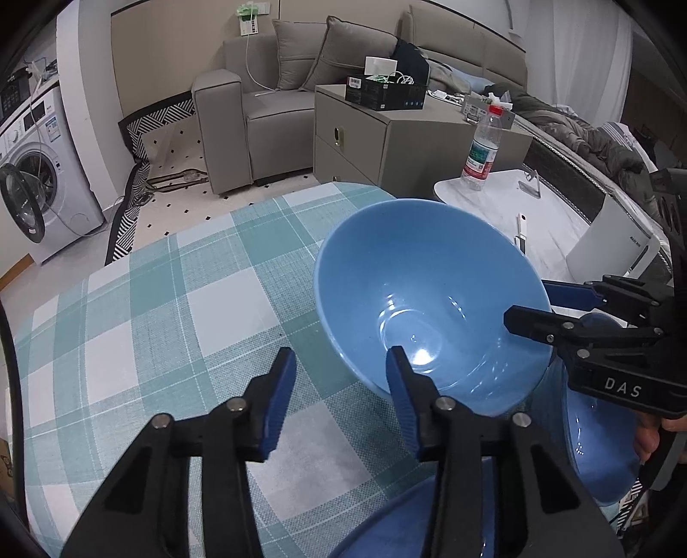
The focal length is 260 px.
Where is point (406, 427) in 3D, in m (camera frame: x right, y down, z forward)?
(0.022, 0.048, 0.078)

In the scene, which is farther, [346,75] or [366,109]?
[346,75]

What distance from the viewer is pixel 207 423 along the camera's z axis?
6.4 cm

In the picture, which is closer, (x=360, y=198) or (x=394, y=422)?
(x=394, y=422)

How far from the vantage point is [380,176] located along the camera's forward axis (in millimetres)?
595

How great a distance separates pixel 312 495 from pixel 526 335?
0.597 feet

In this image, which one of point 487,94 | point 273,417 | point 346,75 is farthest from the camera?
point 487,94

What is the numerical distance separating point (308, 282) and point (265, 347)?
78mm

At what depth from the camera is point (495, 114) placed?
0.423 metres

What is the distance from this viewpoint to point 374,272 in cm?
20.9

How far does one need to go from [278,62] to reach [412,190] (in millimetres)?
1241

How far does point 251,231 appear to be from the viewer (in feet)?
0.966

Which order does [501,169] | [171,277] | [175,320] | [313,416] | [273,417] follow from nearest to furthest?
[273,417], [313,416], [175,320], [171,277], [501,169]

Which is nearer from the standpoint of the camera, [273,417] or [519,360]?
[273,417]

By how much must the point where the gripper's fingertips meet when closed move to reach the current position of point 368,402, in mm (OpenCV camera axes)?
(22, 57, 60)

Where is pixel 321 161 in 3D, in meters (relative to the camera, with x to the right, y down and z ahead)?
(-0.069, -0.439, 0.863)

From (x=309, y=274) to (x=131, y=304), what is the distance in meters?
0.206

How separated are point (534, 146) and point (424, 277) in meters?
1.412

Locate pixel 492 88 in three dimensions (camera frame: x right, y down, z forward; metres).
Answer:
(0.989, -1.287, 1.142)

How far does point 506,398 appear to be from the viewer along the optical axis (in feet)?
0.385

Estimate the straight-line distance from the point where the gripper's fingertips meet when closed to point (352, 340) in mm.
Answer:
35

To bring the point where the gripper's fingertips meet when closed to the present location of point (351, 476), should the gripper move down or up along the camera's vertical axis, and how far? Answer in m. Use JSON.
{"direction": "down", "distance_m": 0.104}

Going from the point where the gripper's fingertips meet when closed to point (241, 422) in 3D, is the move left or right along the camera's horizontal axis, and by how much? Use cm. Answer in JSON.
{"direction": "left", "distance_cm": 3.1}

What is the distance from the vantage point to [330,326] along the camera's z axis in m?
0.134

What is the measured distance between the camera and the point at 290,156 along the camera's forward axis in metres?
1.059

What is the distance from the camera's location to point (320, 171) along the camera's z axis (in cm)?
91.5

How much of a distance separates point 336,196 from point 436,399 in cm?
31.4
